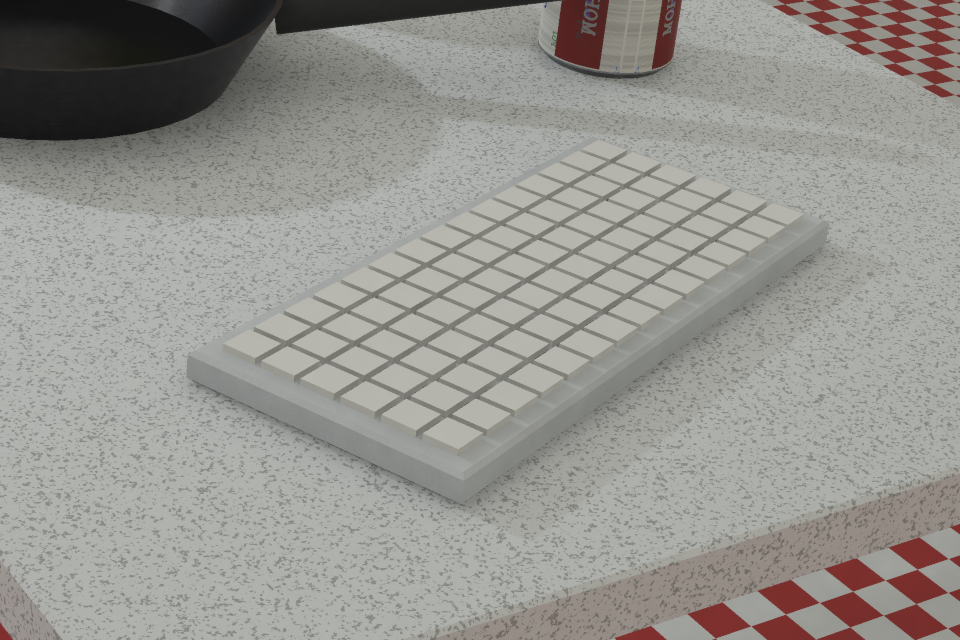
Input: Which one's further back, the surface at x=575, y=233 or the surface at x=275, y=531? Use a full sentence.
Output: When the surface at x=575, y=233 and the surface at x=275, y=531 are compared by camera distance, the farther is the surface at x=575, y=233.
Input: How far is the surface at x=231, y=4 from where the picture was taken? Report lengths in cm. Use a full sentence.
Output: The scene depth at the surface at x=231, y=4 is 118.2 cm.
Input: How far is the surface at x=627, y=213 from where the picture was taken? Report lengths in cm. Use a full sentence.
Output: The camera's distance to the surface at x=627, y=213 comes out to 102.1 cm.
Input: Of the surface at x=489, y=253 and the surface at x=834, y=177, which one is farther from the camera? Use a full sentence.
Output: Of the surface at x=834, y=177 and the surface at x=489, y=253, the more remote from the camera is the surface at x=834, y=177.
Input: Can you tell how far the surface at x=209, y=96 is from the camera? Report lengths in cm. Use a full sentence.
Output: Seen from the camera, the surface at x=209, y=96 lies at a depth of 110.4 cm.
